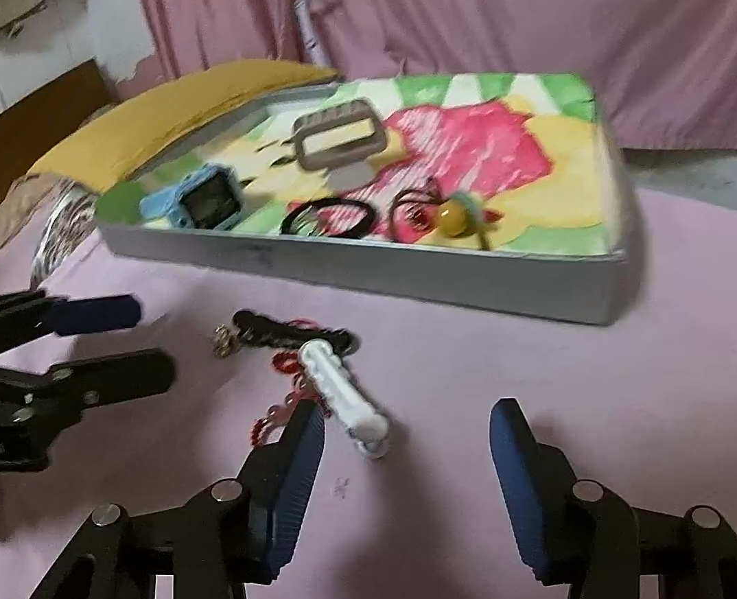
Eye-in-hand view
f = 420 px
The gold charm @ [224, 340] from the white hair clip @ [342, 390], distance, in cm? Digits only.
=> 7.0
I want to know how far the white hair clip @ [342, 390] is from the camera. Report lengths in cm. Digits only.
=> 15.5
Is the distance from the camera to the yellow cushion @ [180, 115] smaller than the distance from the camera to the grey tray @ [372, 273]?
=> no
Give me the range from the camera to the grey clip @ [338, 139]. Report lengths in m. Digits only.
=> 0.277
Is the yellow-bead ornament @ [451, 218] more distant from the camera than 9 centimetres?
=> yes
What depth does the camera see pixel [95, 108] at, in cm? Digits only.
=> 199.9
